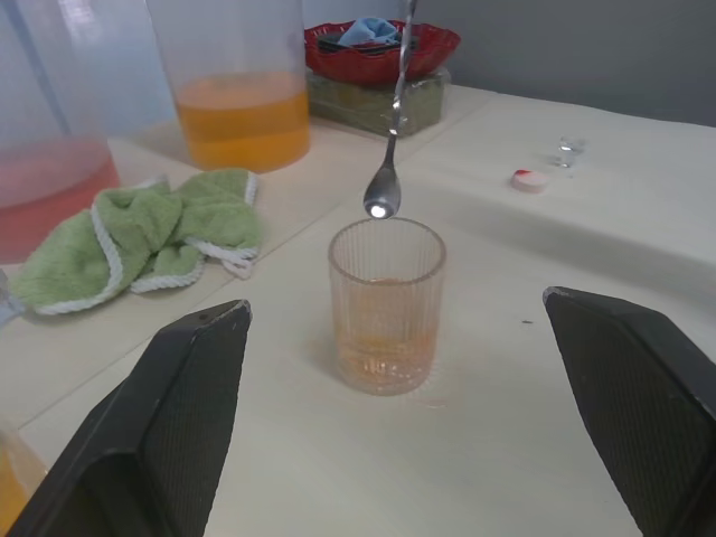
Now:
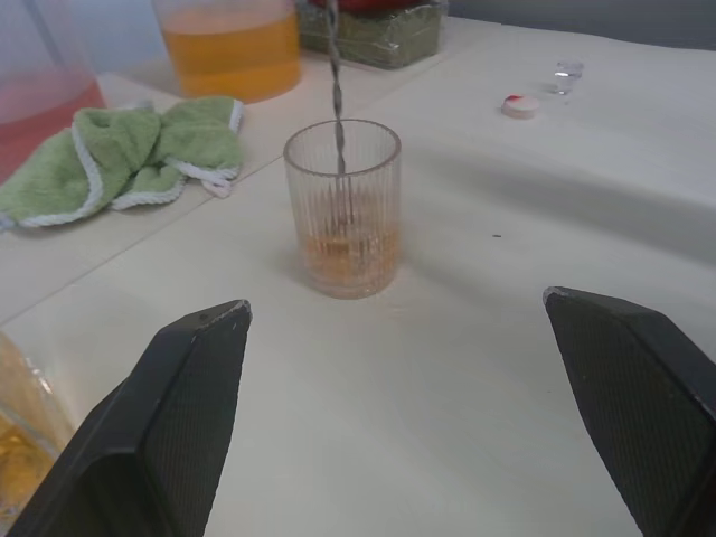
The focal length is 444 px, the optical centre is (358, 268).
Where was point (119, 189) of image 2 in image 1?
[138, 271]
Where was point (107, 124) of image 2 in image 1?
[128, 205]
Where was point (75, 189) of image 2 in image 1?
[94, 274]
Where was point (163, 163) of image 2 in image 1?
[183, 243]
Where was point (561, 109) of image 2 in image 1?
[567, 182]
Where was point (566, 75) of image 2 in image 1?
[569, 149]
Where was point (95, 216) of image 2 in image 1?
[113, 300]
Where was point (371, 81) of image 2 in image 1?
[380, 150]
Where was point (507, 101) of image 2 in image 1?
[516, 175]
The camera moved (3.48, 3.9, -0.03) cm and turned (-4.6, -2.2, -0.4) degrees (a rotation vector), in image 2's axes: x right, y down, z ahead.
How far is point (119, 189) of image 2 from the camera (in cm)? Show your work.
Same point in image 1: (138, 271)
Lens distortion: small
Without the rotation = (138, 271) rotated by (4.6, 2.2, 0.4) degrees = (158, 234)
Disparity in y = 234 - 189 = 45 px
Pixels from centre = 234 - 268 = -34 px
Depth = (focal length * move down - pixels from centre * move ahead) / disparity = (444 * 3.9 - (-34) * (-0.03)) / 45 = (1731.6 - 1.02) / 45 = 1730.58 / 45 = 38.5 cm
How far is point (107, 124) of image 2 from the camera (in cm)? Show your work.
Same point in image 1: (128, 205)
Lens distortion: small
Without the rotation = (128, 205) rotated by (4.6, 2.2, 0.4) degrees = (147, 168)
Disparity in y = 168 - 124 = 44 px
Pixels from centre = 168 - 268 = -100 px
Depth = (focal length * move down - pixels from centre * move ahead) / disparity = (444 * 3.9 - (-100) * (-0.03)) / 44 = (1731.6 - 3) / 44 = 1728.6 / 44 = 39.3 cm
